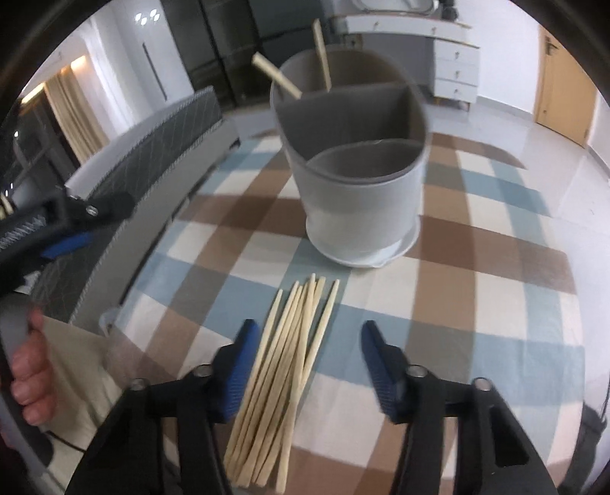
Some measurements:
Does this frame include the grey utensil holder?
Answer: yep
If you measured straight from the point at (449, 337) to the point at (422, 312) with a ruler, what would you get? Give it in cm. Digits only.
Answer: 3.3
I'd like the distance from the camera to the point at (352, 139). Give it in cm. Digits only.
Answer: 17.1
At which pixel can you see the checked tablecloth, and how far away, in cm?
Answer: (477, 296), 17.7 centimeters
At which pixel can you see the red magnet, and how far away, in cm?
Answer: red magnet not found
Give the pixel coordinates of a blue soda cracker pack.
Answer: not visible
